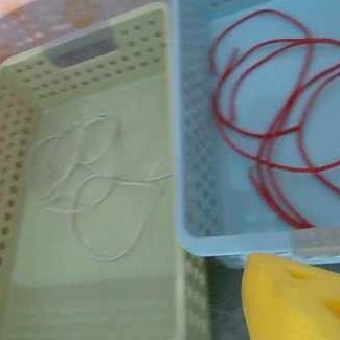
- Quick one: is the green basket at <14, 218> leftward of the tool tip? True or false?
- True.
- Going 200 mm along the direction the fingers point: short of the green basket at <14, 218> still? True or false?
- True.
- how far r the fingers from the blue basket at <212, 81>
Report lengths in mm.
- 331 mm.
